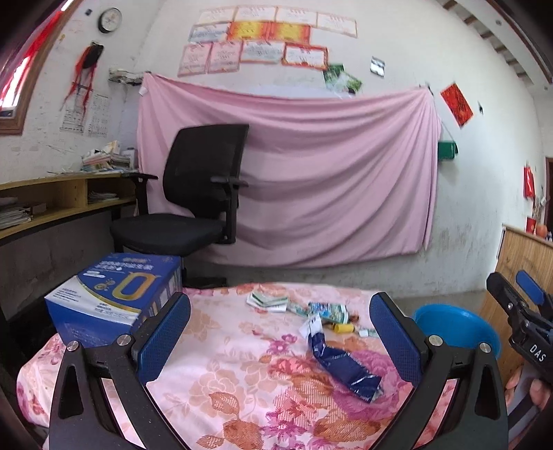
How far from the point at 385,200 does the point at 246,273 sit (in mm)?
916

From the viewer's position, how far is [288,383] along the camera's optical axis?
0.177 m

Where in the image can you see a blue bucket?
(456,325)

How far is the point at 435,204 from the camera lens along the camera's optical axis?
115.2cm

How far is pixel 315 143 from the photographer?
1.040 meters

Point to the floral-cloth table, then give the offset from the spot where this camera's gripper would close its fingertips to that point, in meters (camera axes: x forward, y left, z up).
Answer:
(242, 374), offset (0.053, 0.036, -0.111)

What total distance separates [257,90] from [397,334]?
1266 mm

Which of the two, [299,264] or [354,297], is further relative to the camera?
[299,264]

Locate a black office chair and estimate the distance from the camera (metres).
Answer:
(194, 211), 1.047 metres

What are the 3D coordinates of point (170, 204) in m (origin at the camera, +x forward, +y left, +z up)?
(1.037, 0.578, 0.159)

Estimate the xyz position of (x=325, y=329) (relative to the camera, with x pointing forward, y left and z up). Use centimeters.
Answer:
(30.1, -7.5, -14.9)

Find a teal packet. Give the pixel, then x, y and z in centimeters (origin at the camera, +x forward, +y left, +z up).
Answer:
(328, 309), at (33.6, -8.6, -12.8)

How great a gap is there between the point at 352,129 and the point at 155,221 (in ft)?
3.563

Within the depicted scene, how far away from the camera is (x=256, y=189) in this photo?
1.073 meters

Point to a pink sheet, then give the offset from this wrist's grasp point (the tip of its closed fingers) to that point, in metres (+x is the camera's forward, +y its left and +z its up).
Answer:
(311, 172), offset (0.930, -0.179, 0.348)

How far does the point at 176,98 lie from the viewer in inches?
36.22

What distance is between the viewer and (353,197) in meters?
1.103

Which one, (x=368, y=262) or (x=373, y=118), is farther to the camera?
(x=368, y=262)

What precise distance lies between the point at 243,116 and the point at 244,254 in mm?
740

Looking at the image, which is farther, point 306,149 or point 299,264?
point 299,264

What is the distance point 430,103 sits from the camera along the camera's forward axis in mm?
946

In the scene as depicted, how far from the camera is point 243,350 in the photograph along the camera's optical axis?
22.3cm

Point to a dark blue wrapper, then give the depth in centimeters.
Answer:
(345, 367), 19.0 centimeters
